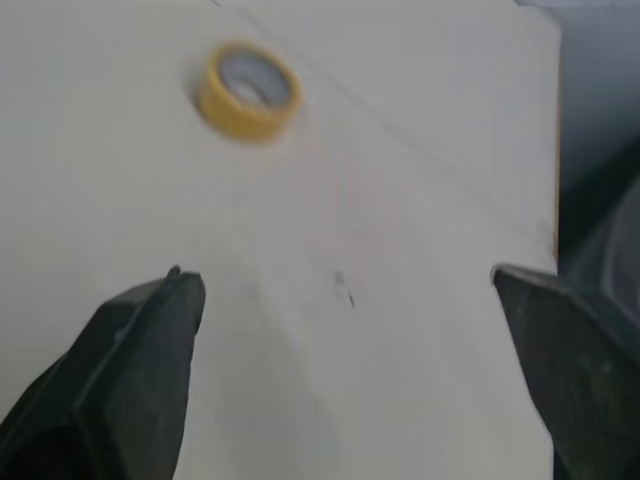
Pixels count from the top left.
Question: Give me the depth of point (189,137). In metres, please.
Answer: 0.184

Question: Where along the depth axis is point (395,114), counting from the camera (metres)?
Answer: 0.272

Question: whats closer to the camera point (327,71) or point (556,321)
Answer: point (556,321)

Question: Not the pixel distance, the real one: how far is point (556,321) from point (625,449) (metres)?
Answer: 0.022

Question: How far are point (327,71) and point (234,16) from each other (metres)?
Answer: 0.062

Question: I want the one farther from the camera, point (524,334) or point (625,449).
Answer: point (524,334)

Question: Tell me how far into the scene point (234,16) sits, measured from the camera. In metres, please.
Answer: 0.235

